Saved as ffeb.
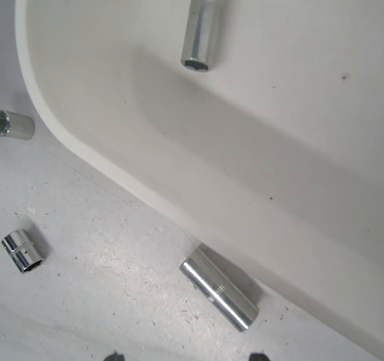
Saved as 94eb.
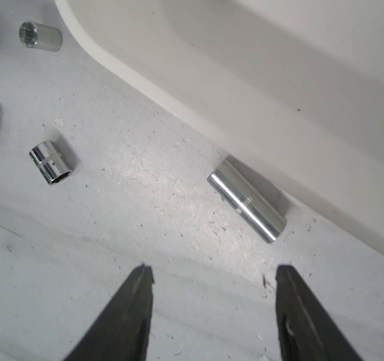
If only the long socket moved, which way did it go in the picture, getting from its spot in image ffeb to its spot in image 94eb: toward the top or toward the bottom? toward the top
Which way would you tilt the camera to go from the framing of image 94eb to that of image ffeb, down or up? up
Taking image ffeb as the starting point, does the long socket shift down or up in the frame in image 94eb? up
